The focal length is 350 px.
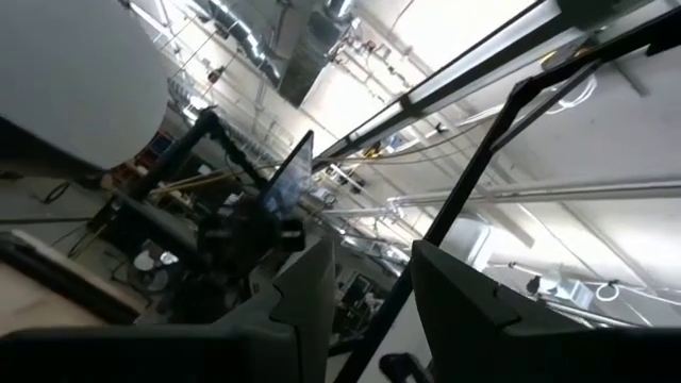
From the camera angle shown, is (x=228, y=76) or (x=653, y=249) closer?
(x=653, y=249)

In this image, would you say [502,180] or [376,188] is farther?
[376,188]

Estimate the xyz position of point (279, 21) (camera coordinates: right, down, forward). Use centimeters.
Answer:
(-54.9, -148.1, 293.4)

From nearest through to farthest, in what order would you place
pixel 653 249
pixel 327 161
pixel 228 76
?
pixel 653 249, pixel 327 161, pixel 228 76

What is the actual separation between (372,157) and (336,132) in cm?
60.1

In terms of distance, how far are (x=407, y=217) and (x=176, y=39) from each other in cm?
373.9

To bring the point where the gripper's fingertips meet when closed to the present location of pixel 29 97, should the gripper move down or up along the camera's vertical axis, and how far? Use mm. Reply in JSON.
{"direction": "up", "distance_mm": 100}

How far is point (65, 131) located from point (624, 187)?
288.2 cm

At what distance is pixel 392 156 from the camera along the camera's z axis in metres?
3.614

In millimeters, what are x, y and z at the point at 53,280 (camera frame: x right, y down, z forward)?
(-407, 120, 479)

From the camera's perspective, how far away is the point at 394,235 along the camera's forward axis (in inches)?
188.42

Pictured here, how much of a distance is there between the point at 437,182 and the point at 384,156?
69.5 centimetres

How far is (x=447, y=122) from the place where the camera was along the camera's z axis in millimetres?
2857

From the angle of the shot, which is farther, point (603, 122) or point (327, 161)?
point (327, 161)

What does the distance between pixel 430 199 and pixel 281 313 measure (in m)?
4.050

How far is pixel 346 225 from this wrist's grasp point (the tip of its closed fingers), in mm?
4740

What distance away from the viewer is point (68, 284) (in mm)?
492

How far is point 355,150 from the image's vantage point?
3.549 metres

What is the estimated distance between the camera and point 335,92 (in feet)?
11.414

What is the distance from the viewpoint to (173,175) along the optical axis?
116.6cm

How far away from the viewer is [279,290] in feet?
0.233

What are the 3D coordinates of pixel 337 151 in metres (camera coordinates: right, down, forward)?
(-0.063, -0.485, 3.879)

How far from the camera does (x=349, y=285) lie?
180.48 inches

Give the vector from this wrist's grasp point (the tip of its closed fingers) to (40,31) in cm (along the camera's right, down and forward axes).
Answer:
(-25.8, -15.3, 17.1)

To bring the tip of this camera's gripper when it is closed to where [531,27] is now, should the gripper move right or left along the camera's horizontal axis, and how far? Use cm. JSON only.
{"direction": "right", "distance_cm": 70.9}

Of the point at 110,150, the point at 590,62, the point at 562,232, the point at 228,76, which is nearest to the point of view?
the point at 110,150

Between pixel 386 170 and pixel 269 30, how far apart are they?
2.166 m
